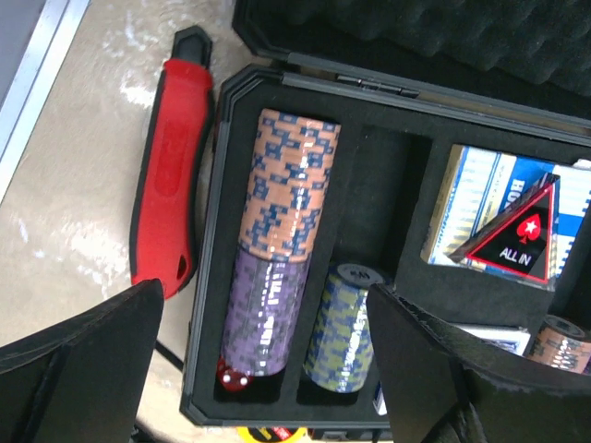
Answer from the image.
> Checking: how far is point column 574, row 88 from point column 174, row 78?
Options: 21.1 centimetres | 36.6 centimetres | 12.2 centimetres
21.1 centimetres
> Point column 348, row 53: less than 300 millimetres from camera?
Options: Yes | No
Yes
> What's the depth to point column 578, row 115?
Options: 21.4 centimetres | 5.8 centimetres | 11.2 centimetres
21.4 centimetres
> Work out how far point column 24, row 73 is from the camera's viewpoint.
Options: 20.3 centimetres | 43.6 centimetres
20.3 centimetres
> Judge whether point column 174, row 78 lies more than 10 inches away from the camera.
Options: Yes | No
No
